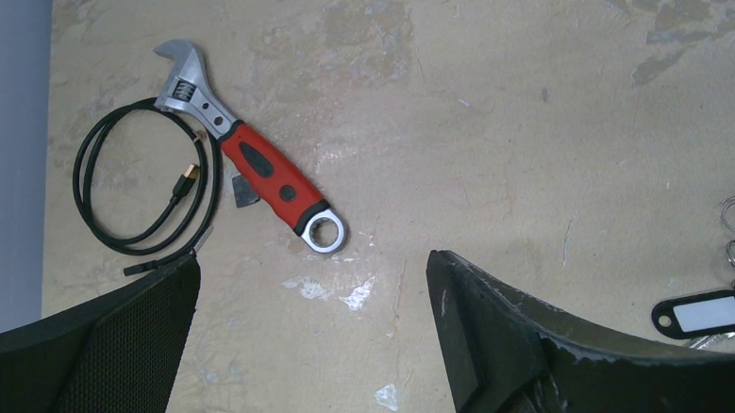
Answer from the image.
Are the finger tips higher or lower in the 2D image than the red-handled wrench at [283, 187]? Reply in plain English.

The finger tips are lower in the 2D image.

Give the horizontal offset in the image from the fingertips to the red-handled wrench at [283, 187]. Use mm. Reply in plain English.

36 mm to the left to line up with the red-handled wrench.

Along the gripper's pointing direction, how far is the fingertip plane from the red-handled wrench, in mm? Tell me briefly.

Close to 129 mm.

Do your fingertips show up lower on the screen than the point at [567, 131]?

Yes.

